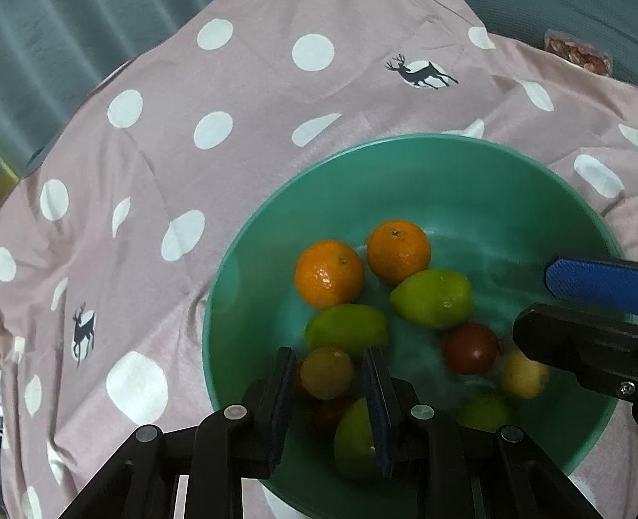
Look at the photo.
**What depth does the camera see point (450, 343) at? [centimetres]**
14.8

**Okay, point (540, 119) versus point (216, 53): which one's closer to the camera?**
point (540, 119)

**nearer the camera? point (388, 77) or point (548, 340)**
point (548, 340)

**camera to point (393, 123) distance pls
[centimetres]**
30.0

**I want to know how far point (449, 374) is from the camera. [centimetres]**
15.5

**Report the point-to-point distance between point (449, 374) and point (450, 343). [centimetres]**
2.4

